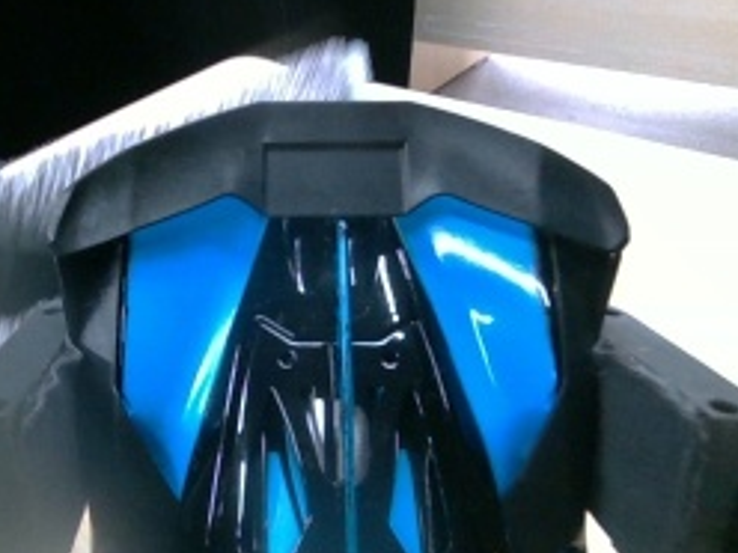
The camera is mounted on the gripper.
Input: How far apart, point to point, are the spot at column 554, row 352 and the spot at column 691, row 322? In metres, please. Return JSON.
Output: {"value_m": 0.271}
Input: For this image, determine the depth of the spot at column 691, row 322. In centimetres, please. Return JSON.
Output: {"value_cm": 32.3}
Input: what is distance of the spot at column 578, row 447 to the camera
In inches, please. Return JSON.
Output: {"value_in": 3.3}
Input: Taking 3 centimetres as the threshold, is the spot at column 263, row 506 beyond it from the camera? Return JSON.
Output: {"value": true}
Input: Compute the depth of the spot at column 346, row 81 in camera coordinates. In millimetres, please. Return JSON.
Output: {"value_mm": 158}
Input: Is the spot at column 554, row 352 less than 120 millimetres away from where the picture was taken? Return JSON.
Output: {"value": true}
